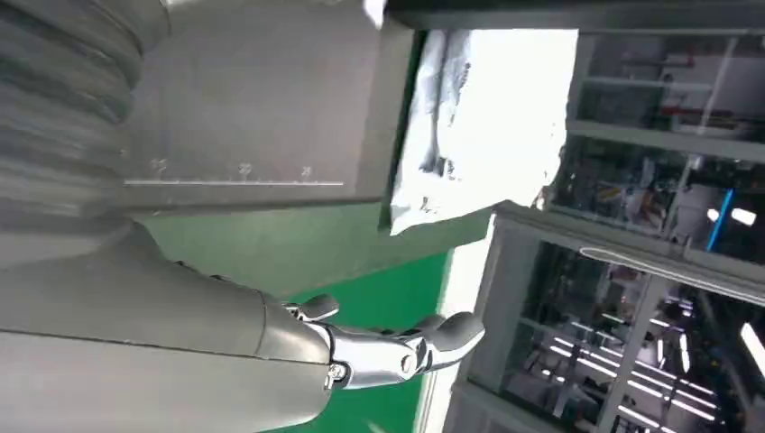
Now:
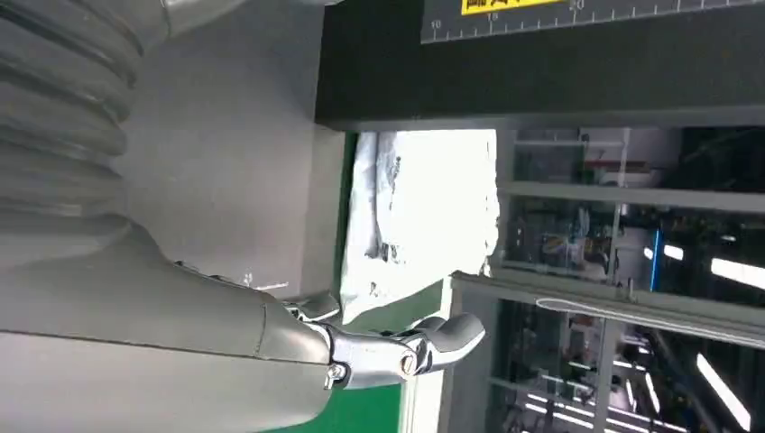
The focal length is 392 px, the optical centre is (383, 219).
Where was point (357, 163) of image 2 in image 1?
[421, 69]
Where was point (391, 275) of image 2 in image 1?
[445, 191]
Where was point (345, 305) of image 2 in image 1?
[395, 217]
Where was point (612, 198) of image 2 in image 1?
[686, 147]
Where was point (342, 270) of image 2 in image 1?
[395, 182]
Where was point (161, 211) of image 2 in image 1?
[227, 87]
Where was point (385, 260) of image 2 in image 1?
[440, 174]
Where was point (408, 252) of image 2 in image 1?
[464, 169]
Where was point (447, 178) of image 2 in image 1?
[515, 95]
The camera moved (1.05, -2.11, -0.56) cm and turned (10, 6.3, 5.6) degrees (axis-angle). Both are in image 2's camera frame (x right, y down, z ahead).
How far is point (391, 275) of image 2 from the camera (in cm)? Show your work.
Match in image 1: (445, 191)
Lens distortion: small
With the camera's turn undone = (445, 191) rotated by (-10, -6.3, -5.6) degrees = (402, 256)
Disparity in y = 256 - 275 = -19 px
Pixels from centre = 256 - 219 = 37 px
Depth = (focal length · move down - pixels from centre · move ahead) / disparity = (392 · (-2.11) - 37 · (-0.56)) / (-19) = (-827.12 - (-20.72)) / (-19) = -806.4 / (-19) = 42.4 cm
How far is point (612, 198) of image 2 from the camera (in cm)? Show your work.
Match in image 1: (686, 147)
Lens distortion: small
With the camera's turn undone = (686, 147) rotated by (-10, -6.3, -5.6) degrees = (613, 194)
Disparity in y = 194 - 198 = -4 px, too small to triangulate
Depth by eye ≈ 215.5 cm
